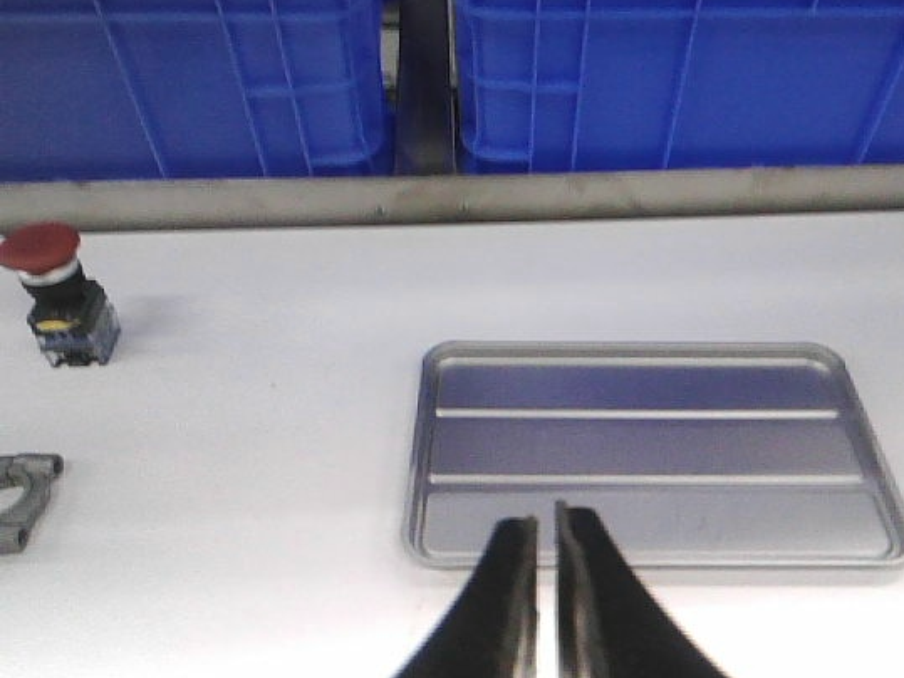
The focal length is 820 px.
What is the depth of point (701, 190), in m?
0.576
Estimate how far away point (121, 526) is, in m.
0.389
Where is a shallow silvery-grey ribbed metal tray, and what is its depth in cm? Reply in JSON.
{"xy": [716, 453], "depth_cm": 42.4}
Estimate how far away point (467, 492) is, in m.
0.403
